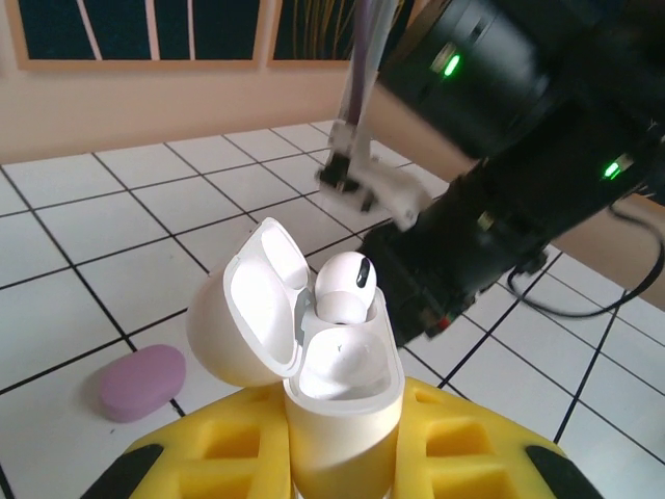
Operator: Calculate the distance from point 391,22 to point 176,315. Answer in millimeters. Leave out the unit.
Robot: 692
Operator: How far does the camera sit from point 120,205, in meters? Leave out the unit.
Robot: 0.461
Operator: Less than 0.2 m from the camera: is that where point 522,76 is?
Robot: yes
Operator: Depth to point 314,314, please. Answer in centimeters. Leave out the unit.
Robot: 9.5
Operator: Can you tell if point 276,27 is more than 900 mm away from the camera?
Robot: no
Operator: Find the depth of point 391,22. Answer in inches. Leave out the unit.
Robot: 30.6
